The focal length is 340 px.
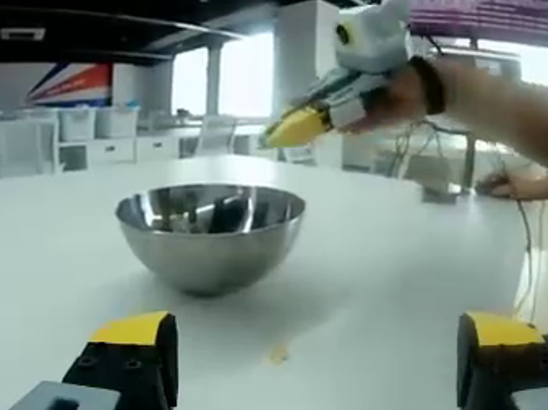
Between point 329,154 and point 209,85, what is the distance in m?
2.40

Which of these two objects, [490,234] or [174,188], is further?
[490,234]

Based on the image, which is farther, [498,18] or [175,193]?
[498,18]

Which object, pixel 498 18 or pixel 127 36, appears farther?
pixel 127 36

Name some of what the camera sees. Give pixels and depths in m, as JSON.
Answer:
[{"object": "bowl", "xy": [211, 237], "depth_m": 0.267}]

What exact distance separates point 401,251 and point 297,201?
17.2cm

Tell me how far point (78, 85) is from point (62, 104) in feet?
1.84

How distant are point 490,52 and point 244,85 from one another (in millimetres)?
4716

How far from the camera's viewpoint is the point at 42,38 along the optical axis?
16.250 ft

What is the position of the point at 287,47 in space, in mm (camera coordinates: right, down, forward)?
(159, -2194, 4462)

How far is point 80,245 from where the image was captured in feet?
1.46

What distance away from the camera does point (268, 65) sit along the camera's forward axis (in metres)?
4.96

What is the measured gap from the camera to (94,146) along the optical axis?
2221mm

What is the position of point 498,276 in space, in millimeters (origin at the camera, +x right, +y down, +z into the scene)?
(262, 95, 341)

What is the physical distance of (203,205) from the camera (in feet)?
1.37

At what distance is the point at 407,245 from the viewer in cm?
46.4

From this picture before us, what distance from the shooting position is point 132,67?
5.97m

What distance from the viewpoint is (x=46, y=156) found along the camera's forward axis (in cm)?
195.1
